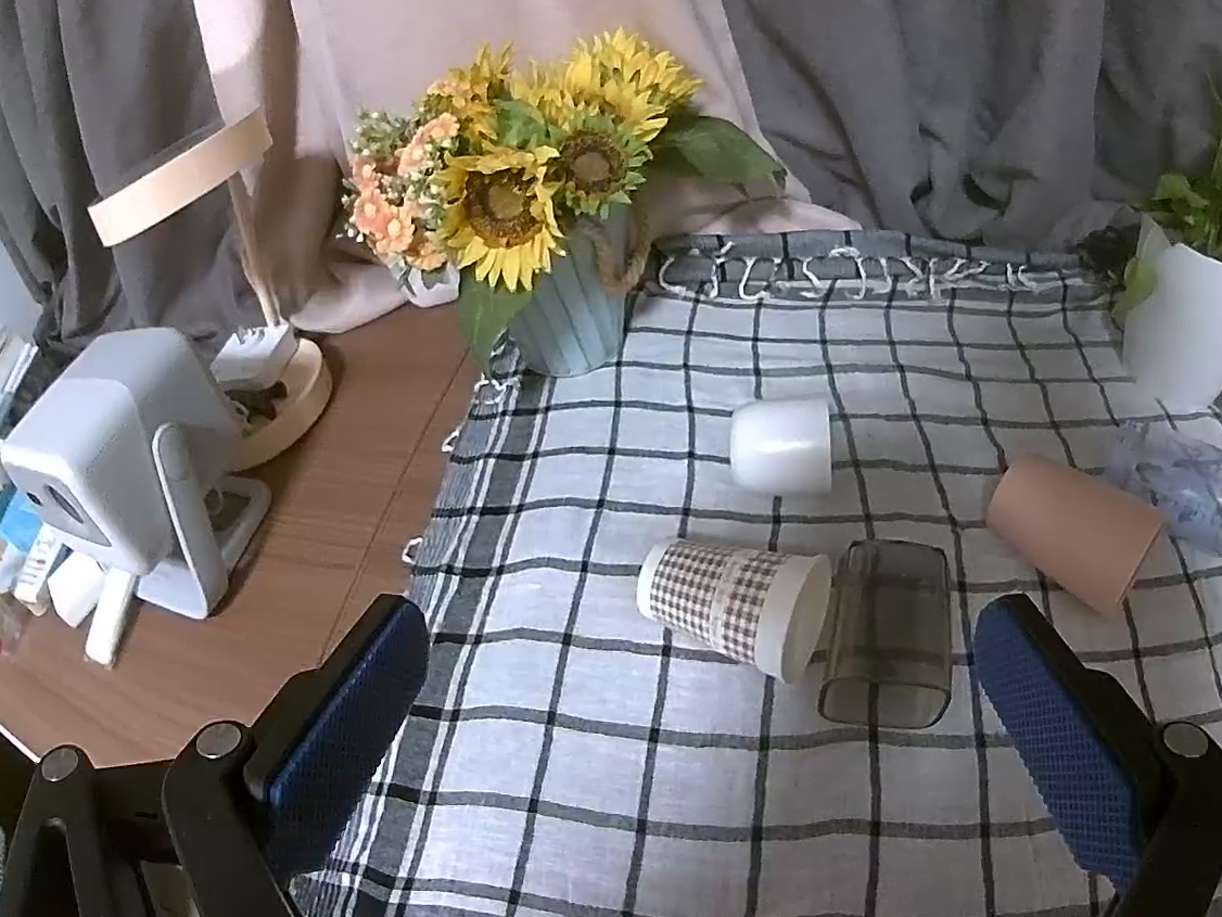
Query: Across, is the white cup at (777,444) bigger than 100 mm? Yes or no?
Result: No.
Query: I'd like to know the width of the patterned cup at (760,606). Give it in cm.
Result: It's about 5.9 cm across.
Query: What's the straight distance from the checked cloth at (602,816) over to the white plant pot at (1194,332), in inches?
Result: 21.8 in or so.
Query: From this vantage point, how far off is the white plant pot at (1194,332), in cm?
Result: The camera is 43.9 cm from the white plant pot at (1194,332).
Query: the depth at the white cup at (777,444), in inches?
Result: It's roughly 16.7 in from the lens.
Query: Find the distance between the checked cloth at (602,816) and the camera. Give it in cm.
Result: That's 30.3 cm.
